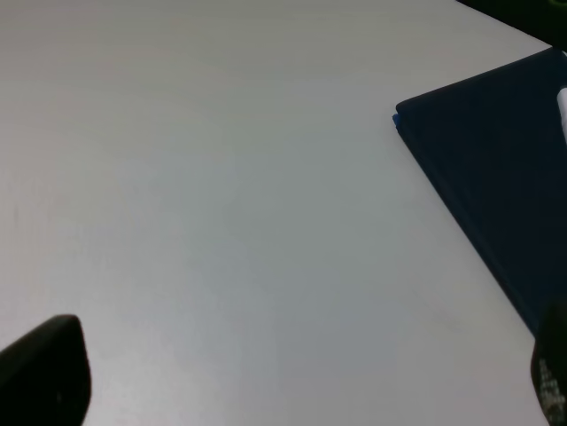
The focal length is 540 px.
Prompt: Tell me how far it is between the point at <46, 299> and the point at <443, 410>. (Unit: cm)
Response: 27.8 centimeters

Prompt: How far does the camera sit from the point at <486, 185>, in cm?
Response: 40.4 centimeters

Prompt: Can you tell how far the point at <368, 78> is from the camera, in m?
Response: 0.484 meters

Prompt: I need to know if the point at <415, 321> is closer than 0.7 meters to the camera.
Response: Yes

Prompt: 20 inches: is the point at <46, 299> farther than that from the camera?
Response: No

